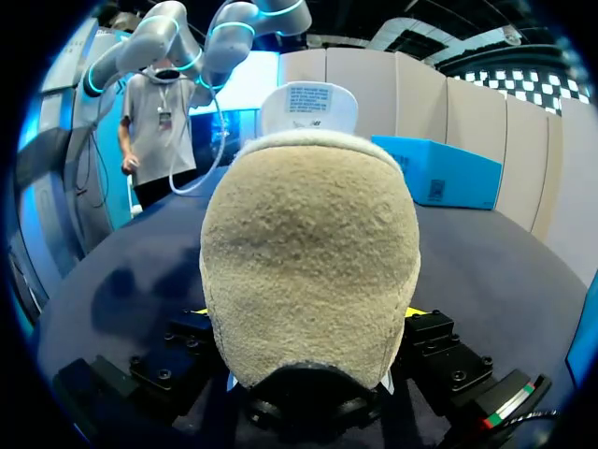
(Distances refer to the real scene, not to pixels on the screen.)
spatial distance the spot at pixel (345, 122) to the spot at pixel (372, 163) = 99 millimetres.
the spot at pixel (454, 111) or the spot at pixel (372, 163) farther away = The spot at pixel (454, 111).
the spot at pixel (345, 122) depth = 129 millimetres.
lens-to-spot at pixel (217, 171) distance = 719 millimetres.
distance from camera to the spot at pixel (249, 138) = 1879 millimetres.
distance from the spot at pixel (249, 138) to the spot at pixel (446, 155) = 2004 millimetres.
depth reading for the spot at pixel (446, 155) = 325 millimetres.
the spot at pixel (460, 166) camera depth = 335 millimetres.
